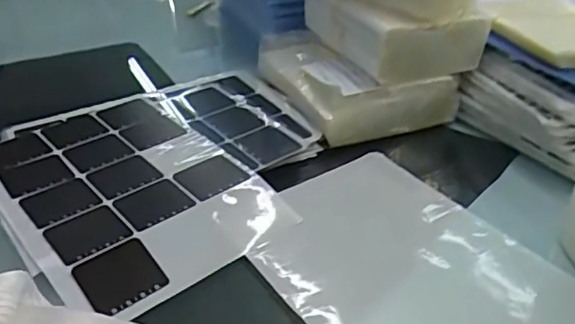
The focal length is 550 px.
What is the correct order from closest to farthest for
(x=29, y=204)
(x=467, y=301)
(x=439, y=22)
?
(x=467, y=301)
(x=29, y=204)
(x=439, y=22)

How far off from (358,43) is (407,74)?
74 mm

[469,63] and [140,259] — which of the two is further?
[469,63]

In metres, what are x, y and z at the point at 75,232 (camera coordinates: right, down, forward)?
(-0.166, 0.055, 0.427)

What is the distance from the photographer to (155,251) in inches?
16.60

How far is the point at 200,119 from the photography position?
0.571m

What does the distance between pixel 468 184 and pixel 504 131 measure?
0.386 feet

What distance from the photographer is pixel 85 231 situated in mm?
427

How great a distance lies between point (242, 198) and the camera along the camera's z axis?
0.468 metres

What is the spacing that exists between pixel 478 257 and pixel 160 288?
0.245 meters

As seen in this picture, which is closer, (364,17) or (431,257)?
(431,257)

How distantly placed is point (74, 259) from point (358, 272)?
21.2 centimetres

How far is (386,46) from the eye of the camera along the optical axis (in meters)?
0.524

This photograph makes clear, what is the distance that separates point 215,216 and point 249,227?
0.096 ft

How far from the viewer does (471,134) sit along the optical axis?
2.000 ft

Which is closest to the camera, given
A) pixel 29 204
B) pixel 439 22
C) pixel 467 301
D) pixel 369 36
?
pixel 467 301

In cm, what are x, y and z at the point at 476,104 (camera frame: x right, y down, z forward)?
(20.8, -6.3, 59.9)

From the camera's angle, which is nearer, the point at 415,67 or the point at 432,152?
the point at 415,67

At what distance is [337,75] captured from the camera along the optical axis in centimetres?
58.7

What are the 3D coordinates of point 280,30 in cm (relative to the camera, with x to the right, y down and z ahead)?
(-0.9, -16.8, 70.0)

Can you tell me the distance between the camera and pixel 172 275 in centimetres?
40.5

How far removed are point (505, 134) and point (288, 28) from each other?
30.4 centimetres

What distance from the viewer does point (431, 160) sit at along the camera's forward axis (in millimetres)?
624
